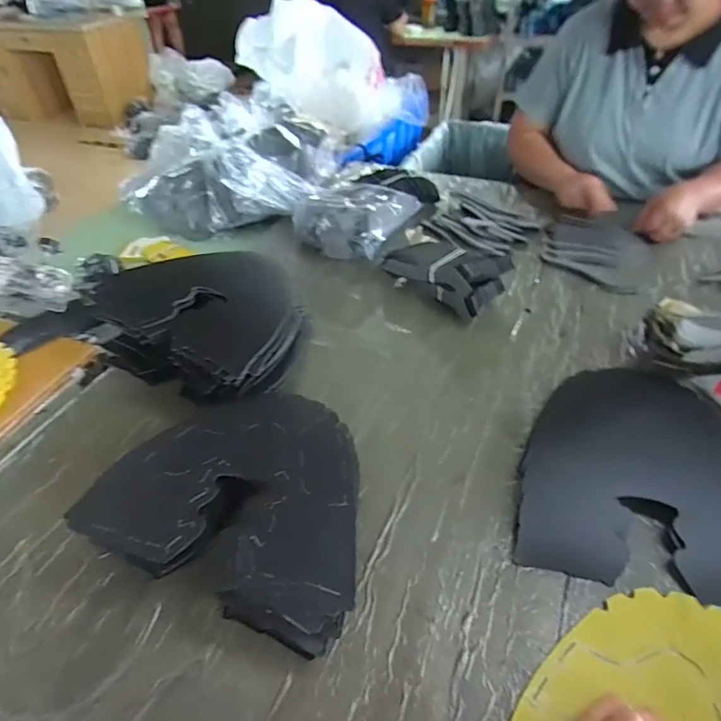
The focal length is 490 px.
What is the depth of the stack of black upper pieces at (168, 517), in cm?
50.9
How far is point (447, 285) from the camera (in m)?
0.786
